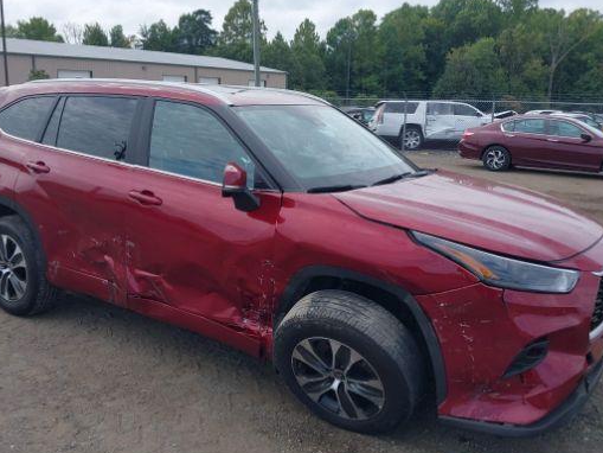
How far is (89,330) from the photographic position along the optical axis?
4340mm

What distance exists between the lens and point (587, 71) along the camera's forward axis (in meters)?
78.3

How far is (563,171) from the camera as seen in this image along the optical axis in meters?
14.0

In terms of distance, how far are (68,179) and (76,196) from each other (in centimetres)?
15

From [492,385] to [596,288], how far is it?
2.18 feet

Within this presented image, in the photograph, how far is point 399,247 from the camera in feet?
9.18

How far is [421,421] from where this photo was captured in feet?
10.8

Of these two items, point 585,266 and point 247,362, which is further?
point 247,362

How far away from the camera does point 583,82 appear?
7695 centimetres

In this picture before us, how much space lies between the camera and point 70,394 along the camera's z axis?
3449 millimetres

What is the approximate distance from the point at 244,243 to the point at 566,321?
1.61 meters

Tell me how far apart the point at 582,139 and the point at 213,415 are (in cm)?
1272

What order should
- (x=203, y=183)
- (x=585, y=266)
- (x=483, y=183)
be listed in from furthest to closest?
(x=483, y=183), (x=203, y=183), (x=585, y=266)

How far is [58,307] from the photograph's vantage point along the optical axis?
4.72 m

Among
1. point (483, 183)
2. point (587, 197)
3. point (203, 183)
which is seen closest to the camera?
point (203, 183)

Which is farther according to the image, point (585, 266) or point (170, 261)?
point (170, 261)

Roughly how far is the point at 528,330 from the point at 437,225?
0.61m

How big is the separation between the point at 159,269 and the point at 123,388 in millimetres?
735

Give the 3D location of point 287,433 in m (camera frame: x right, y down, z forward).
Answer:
(-0.08, 1.09, 3.14)

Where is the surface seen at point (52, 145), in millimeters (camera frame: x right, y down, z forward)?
(-1790, -583, 4168)

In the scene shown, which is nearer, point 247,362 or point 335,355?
point 335,355

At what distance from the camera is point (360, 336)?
9.34 ft

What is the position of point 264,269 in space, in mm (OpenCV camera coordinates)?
(-197, 231, 3159)
